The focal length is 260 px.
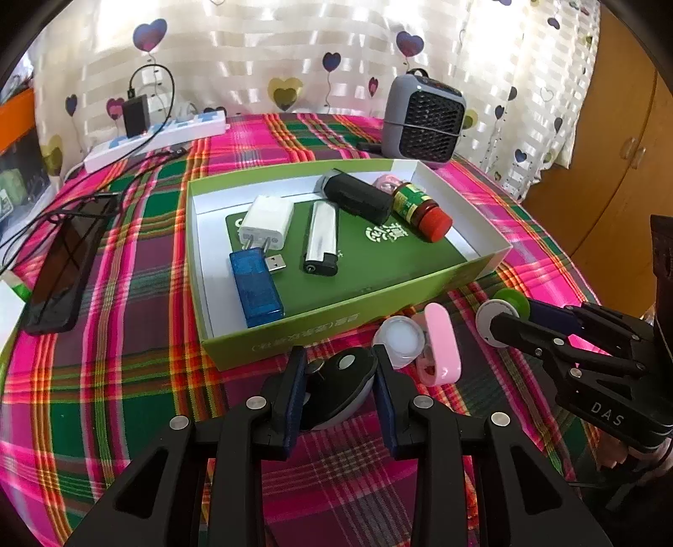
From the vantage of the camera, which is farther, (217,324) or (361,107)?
(361,107)

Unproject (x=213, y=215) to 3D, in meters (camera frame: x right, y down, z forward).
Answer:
(-0.104, -0.060, 0.196)

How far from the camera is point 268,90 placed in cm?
37.7

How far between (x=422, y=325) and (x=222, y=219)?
0.561 ft

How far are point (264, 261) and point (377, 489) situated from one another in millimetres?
144

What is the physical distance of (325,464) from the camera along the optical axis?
10.4 centimetres

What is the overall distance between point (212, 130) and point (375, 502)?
45.7cm

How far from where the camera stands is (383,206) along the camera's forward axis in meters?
0.20

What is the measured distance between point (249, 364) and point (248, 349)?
1.9 centimetres

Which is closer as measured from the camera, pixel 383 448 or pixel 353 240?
pixel 383 448

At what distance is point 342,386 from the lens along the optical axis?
0.10 metres

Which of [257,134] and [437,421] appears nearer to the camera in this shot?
[437,421]

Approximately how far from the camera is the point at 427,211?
204 millimetres

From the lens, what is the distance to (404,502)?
0.09 m

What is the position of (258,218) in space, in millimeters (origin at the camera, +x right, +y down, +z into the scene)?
(-55, -48, 173)

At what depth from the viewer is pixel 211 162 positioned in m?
0.26

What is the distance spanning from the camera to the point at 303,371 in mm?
103
